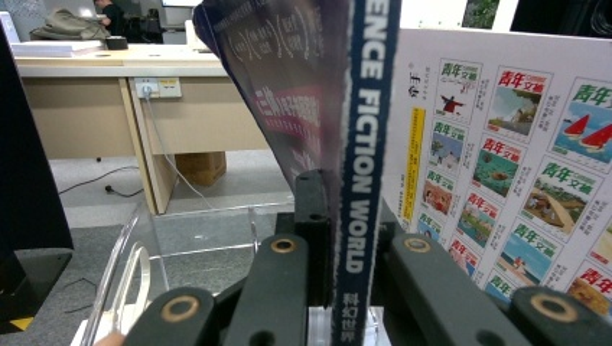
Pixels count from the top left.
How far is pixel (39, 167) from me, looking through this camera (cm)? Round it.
96 centimetres
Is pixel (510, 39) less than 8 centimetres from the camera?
No
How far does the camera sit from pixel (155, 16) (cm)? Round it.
386 centimetres
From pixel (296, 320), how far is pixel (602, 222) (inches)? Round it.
6 inches
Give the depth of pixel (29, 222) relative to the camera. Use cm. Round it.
105 centimetres
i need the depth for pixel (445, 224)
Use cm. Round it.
22 centimetres
